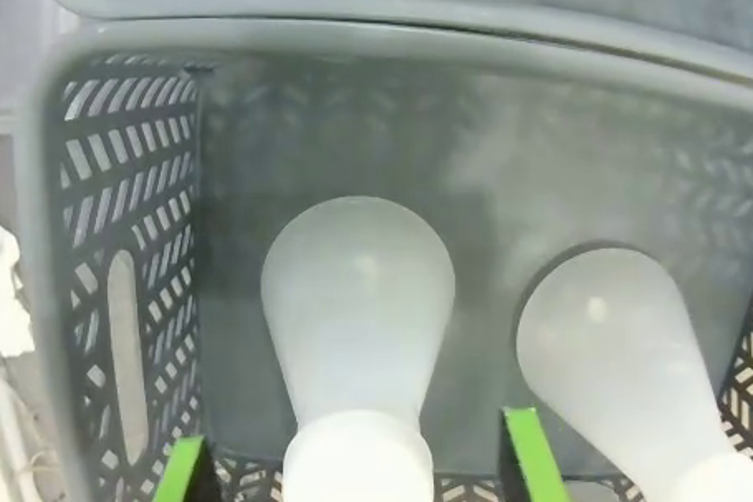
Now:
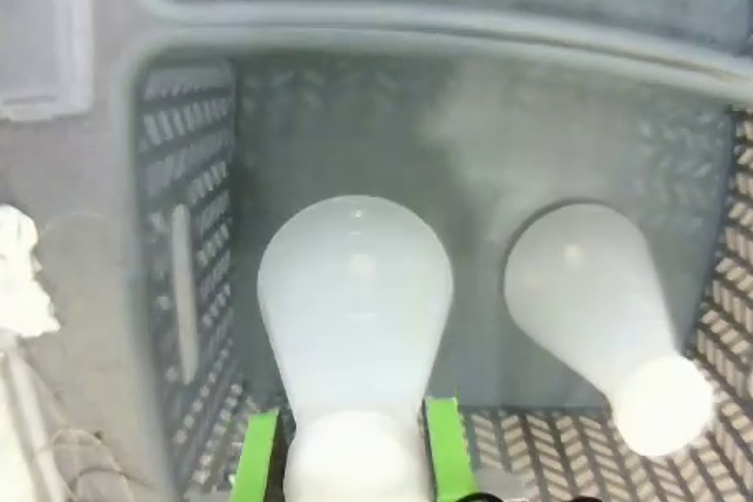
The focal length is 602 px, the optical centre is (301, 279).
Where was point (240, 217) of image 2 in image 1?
[208, 258]
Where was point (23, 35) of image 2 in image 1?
[9, 45]
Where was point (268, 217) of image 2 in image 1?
[240, 259]
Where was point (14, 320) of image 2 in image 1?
out of view
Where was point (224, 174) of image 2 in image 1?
[185, 208]
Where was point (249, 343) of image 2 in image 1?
[218, 401]
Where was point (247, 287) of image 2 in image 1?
[216, 338]
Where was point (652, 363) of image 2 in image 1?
[704, 459]
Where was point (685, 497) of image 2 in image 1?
out of view
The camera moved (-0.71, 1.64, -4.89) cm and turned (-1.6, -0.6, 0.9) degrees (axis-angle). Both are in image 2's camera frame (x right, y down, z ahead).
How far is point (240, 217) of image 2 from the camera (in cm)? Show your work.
In image 1: (208, 258)
Lens distortion: small
Without the rotation = (208, 258) rotated by (1.6, 0.6, -0.9) degrees = (214, 243)
Parallax in x = 214 - 240 = -26 px
Pixels from centre = 214 - 301 = -87 px
Depth = (focal length * move right - pixels from centre * move ahead) / parallax = (602 * (-0.71) - (-87) * (-4.89)) / (-26) = (-427.42 - 425.43) / (-26) = -852.85 / (-26) = 32.8 cm
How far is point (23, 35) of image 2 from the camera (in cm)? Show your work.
In image 1: (9, 45)
Lens distortion: too large to triangulate
Depth by eye ≈ 111.7 cm
